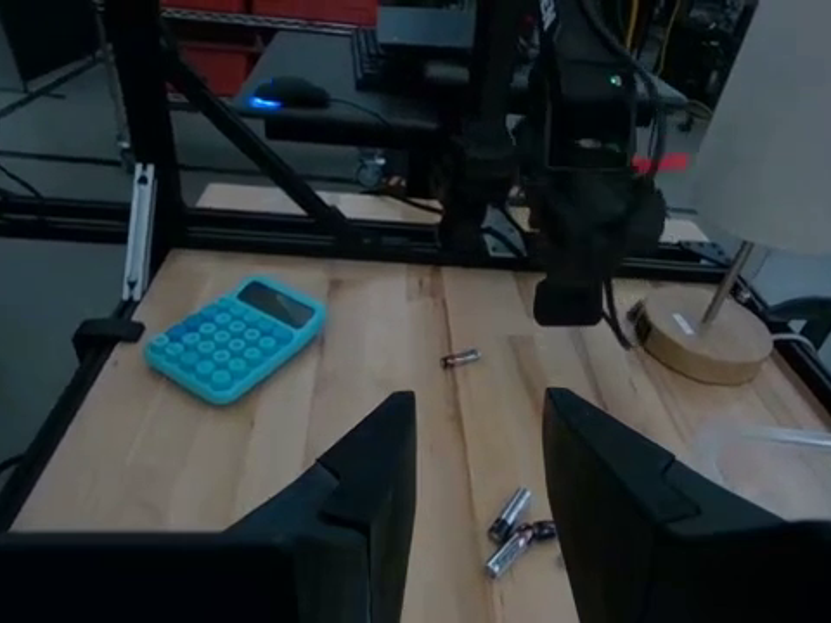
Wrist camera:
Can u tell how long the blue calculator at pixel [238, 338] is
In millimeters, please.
160

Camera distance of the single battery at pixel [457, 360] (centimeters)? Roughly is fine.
57

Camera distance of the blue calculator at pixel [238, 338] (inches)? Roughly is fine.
21

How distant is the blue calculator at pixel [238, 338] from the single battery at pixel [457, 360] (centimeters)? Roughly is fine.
22

